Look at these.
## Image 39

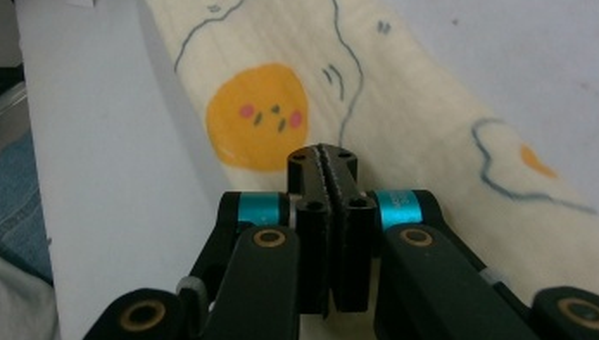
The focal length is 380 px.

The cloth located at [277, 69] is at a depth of 14.2 cm.
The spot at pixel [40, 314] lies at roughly 25.9 cm from the camera.
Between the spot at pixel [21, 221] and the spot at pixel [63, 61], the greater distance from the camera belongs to the spot at pixel [21, 221].
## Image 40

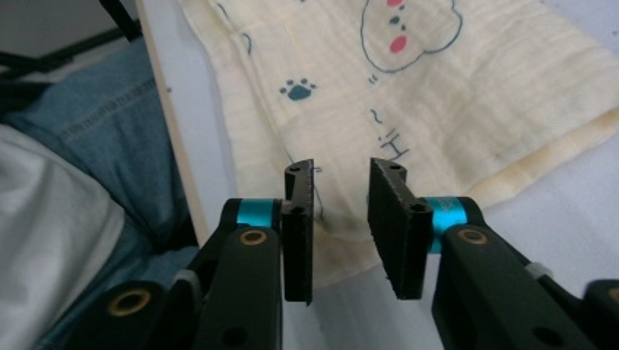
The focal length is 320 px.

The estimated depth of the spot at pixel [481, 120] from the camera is 13.1 cm.
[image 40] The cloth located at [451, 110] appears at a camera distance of 13.6 cm.
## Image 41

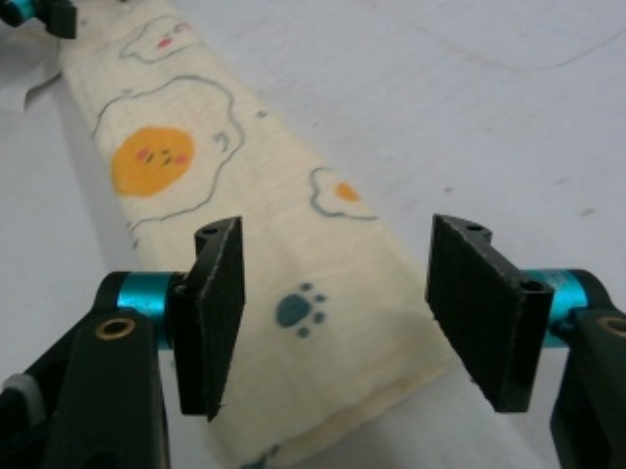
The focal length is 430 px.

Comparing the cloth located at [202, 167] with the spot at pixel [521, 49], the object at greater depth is the spot at pixel [521, 49].
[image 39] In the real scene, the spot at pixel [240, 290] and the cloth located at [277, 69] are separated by 10.2 cm, point to point.
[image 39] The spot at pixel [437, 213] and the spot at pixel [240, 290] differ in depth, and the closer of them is the spot at pixel [240, 290].
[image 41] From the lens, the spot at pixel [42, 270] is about 17.1 cm away.
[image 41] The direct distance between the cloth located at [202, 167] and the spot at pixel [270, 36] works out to 12.0 cm.
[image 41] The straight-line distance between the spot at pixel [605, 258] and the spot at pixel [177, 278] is 12.5 cm.
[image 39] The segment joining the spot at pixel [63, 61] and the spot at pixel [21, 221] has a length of 16.2 cm.
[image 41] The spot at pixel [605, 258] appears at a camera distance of 13.1 cm.
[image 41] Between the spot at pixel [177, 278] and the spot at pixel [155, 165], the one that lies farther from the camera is the spot at pixel [155, 165].
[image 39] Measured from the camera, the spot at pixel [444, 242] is 7.0 cm away.
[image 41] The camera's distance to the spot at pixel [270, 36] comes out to 24.5 cm.
